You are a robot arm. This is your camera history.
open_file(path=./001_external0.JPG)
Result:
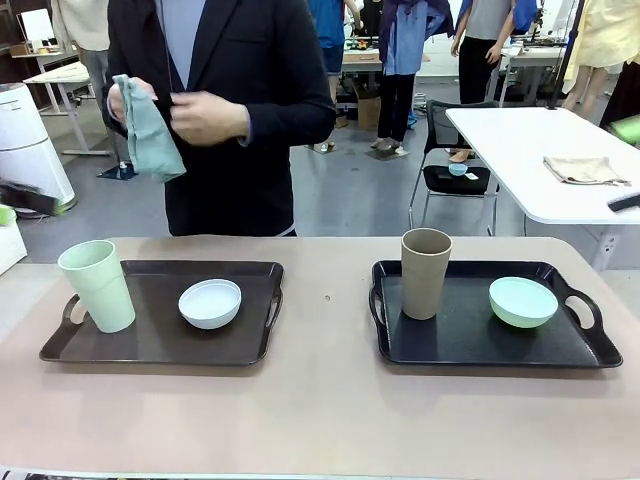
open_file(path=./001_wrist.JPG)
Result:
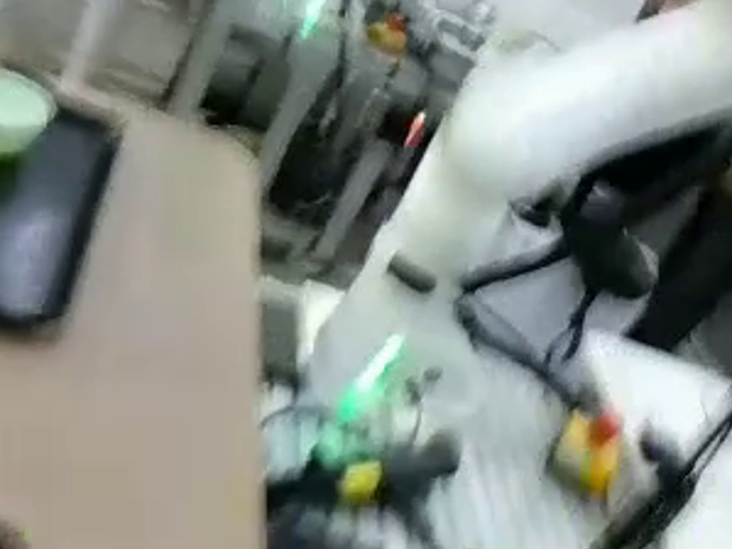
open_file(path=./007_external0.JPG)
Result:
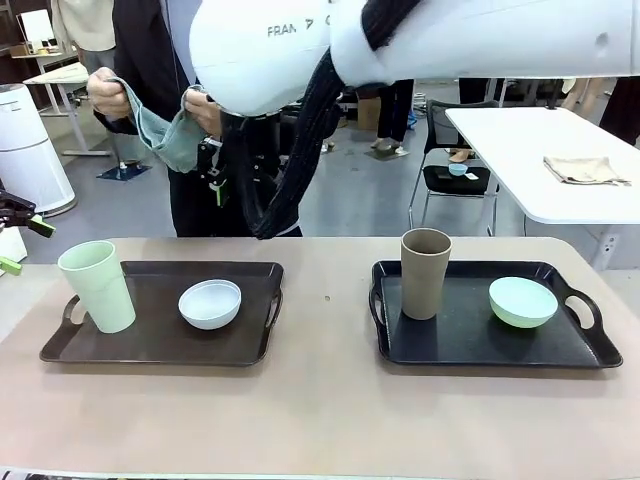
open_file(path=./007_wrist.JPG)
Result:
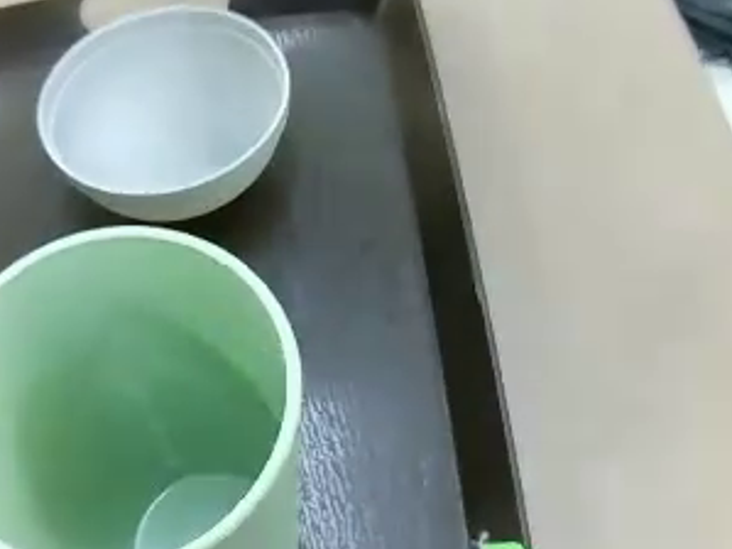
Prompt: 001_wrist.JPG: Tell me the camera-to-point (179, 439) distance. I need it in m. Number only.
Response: 0.63

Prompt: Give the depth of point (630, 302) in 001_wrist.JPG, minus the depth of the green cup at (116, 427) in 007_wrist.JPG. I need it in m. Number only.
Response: 2.16

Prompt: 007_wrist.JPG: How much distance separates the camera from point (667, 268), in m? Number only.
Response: 0.40

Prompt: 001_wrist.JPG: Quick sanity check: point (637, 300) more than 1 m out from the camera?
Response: Yes.

